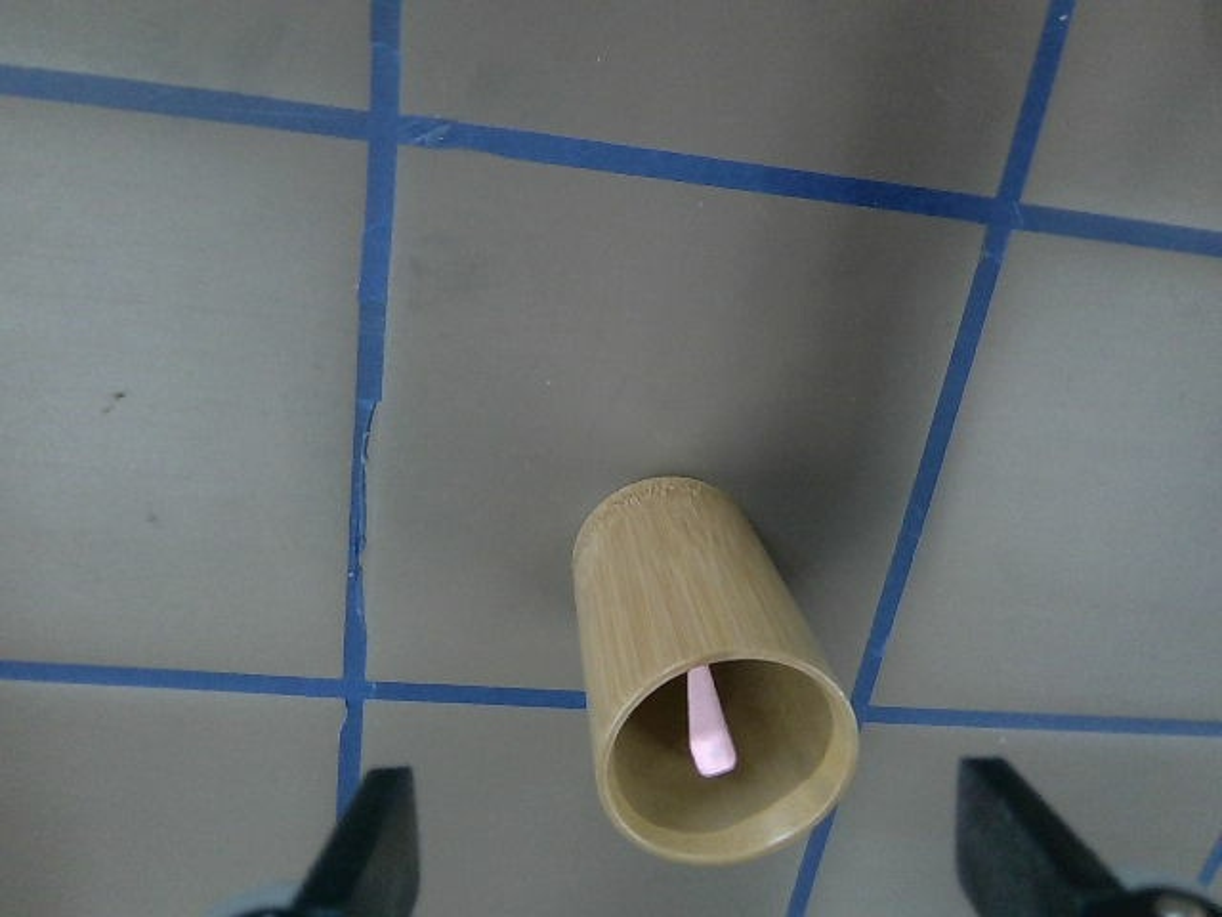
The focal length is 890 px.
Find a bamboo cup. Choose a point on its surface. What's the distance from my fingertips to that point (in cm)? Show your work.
Where the fingertips would meet: pixel (680, 778), depth ~ 16.0 cm
Bamboo cup: pixel (680, 591), depth ~ 29.0 cm
Forward = object depth - fingertip depth = 29.0 - 16.0 = 13.0 cm
Right of the fingertips ~ 1.0 cm
Down from the fingertips ~ -1.4 cm
Straight-line distance = sqrt(forward**2 + right**2 + down**2) = sqrt(13.0**2 + 1.0**2 + (-1.4)**2) = 13.1 cm
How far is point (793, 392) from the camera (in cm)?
36.5
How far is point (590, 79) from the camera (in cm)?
31.2
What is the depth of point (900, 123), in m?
0.328
